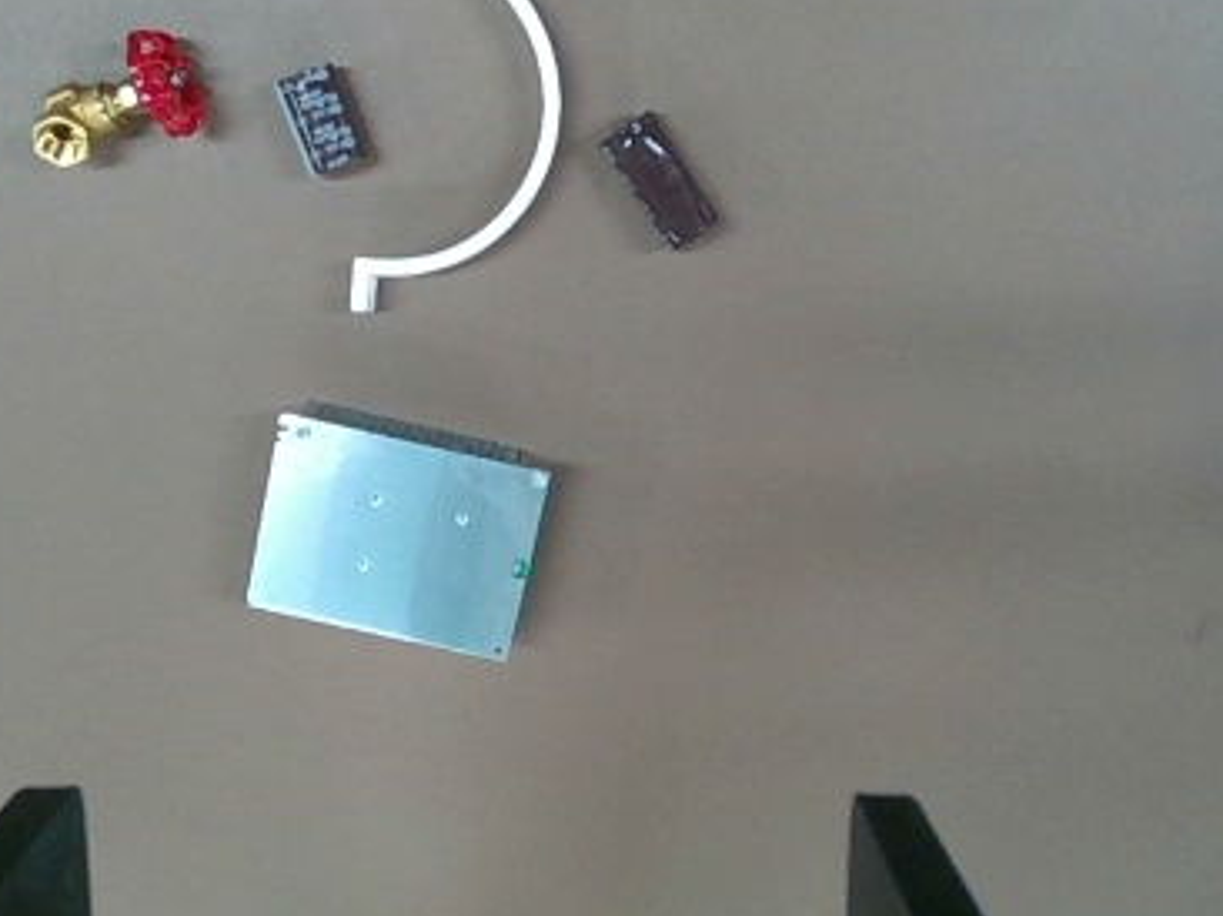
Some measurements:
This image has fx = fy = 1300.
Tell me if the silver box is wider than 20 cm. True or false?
false
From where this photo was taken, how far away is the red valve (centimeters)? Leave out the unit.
57.9
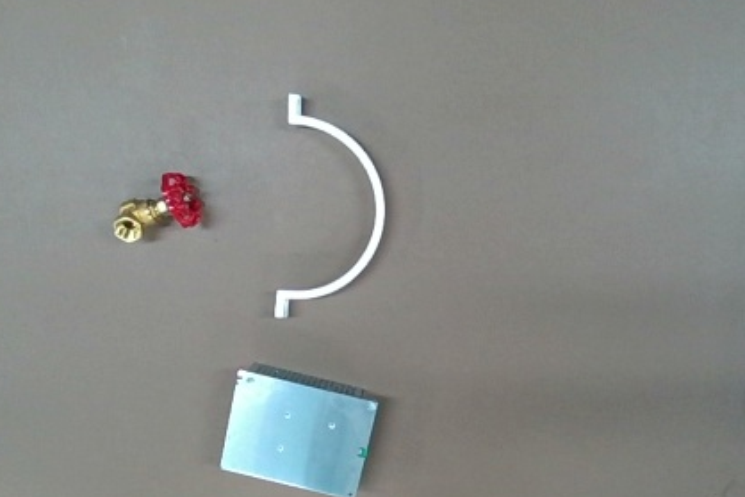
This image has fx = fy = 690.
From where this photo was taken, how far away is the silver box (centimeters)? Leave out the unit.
63.5
